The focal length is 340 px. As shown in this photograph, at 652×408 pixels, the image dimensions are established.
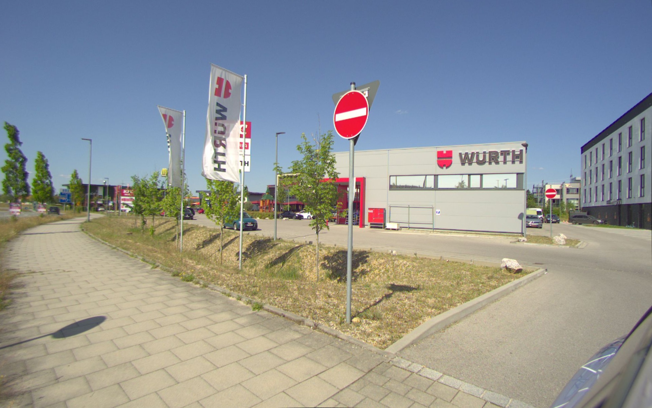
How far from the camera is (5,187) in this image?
24.5 m

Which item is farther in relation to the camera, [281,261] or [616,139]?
[616,139]

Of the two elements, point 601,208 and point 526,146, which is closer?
point 526,146

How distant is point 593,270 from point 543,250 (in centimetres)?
519

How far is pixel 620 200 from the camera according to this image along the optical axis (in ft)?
154

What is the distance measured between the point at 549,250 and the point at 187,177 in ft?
67.8

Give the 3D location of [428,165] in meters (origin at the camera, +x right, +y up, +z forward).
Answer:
(8.73, 2.76, 27.62)

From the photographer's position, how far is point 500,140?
2515 cm

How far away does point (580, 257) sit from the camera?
13013mm

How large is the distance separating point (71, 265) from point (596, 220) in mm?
60923

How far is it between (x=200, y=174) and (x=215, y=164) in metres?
0.63

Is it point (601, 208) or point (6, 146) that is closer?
point (6, 146)

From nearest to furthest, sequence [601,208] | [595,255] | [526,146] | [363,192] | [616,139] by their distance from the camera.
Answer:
1. [595,255]
2. [526,146]
3. [363,192]
4. [616,139]
5. [601,208]

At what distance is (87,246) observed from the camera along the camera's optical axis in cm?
1147

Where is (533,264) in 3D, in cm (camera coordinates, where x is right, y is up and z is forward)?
(722, -209, 1148)

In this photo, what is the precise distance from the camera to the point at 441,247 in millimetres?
16284

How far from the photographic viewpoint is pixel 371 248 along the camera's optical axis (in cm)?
1473

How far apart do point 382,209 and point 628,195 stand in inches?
1516

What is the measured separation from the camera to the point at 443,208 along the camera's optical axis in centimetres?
2698

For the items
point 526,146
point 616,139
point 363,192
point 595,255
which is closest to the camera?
point 595,255

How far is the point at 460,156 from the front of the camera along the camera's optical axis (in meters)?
26.5

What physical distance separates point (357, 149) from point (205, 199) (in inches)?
674

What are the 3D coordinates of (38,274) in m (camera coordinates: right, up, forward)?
(-5.71, -1.45, 6.81)
